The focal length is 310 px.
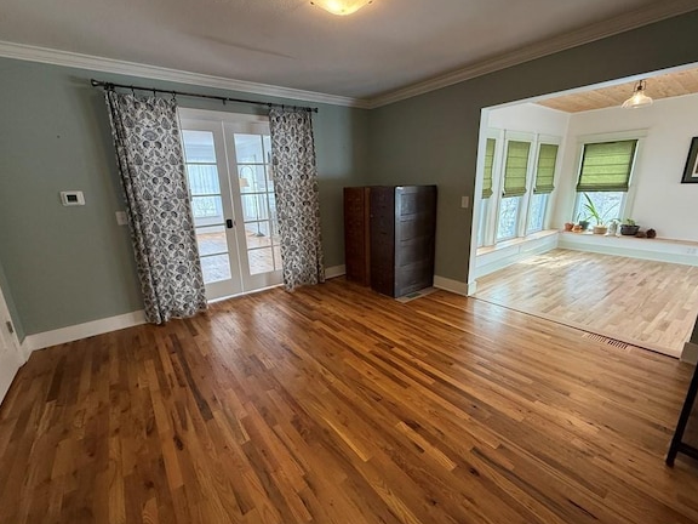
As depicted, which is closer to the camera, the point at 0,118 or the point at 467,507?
the point at 467,507

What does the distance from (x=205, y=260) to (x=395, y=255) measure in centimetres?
228

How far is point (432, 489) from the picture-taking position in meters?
1.44

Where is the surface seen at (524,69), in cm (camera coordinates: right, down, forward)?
(164, -180, 288)

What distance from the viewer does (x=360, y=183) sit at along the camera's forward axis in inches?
187

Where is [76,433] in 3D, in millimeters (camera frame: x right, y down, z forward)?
(-1636, 1032, 1823)

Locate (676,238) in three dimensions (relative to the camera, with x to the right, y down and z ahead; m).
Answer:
(5.48, -0.39, 5.13)

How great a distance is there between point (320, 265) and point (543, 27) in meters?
3.30

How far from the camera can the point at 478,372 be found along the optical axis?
2.28 meters

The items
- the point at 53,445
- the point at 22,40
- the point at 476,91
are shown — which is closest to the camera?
the point at 53,445

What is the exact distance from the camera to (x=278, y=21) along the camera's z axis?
213cm

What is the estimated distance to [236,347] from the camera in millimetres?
2730

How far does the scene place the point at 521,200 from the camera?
221 inches

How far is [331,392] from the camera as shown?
6.95 feet

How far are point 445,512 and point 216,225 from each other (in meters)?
3.38

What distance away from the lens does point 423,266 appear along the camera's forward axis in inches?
157

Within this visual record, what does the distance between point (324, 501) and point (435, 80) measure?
3989 millimetres

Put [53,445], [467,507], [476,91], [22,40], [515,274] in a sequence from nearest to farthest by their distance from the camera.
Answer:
[467,507] < [53,445] < [22,40] < [476,91] < [515,274]

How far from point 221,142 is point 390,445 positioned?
3417mm

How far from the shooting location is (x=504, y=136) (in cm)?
480

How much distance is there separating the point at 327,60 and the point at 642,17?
93.1 inches

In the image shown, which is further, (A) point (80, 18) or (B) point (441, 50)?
(B) point (441, 50)

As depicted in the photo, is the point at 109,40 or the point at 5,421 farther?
the point at 109,40
